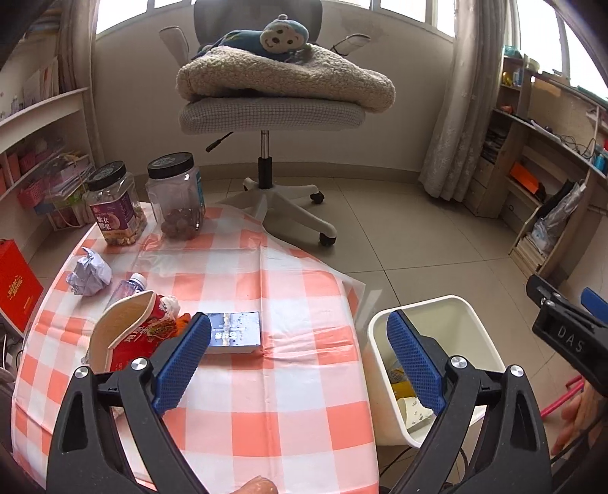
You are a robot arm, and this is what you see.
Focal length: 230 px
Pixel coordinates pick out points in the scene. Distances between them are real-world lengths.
**Question:** Next, the distance between point (401, 325) and point (372, 239).
**Answer:** 84.5cm

**Question:** Next, the distance between point (136, 258) and point (315, 206).
**Answer:** 80.9cm

**Question:** Next, the distance between point (135, 286) and point (211, 65).
**Answer:** 44.9cm

**Question:** Which has more distance from the camera: point (211, 65) or point (401, 325)?
**Answer:** point (211, 65)

**Question:** What is the depth value of point (315, 206)?
**Answer:** 105.2cm

